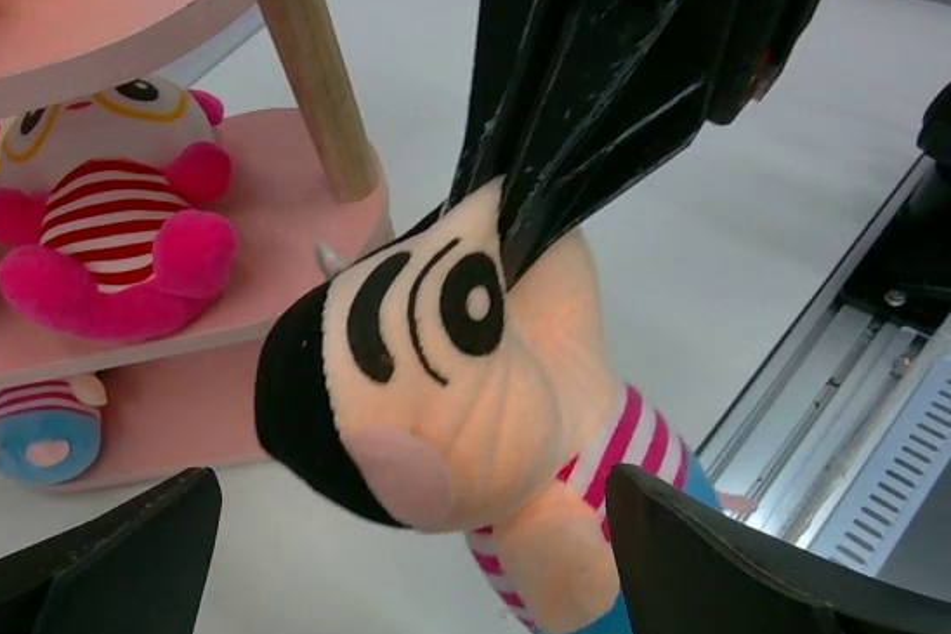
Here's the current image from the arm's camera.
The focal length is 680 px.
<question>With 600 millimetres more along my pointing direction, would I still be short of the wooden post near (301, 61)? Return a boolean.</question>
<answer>false</answer>
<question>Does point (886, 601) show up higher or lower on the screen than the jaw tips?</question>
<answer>lower</answer>
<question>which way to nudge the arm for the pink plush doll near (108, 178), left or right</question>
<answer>left</answer>
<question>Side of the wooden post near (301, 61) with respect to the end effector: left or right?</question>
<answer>left</answer>
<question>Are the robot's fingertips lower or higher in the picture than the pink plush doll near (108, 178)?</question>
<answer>lower</answer>
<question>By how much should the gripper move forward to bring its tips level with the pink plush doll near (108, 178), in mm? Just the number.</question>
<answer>229</answer>
